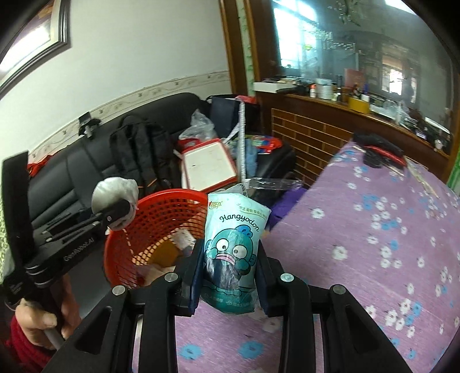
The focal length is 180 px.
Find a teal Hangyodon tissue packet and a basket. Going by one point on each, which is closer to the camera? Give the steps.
Teal Hangyodon tissue packet: at (233, 247), depth ~ 9.4 cm
Basket: at (161, 212), depth ~ 32.3 cm
Depths: 9.4 < 32.3
Answer: teal Hangyodon tissue packet
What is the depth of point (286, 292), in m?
0.07
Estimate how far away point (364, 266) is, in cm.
18.7
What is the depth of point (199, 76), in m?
1.18
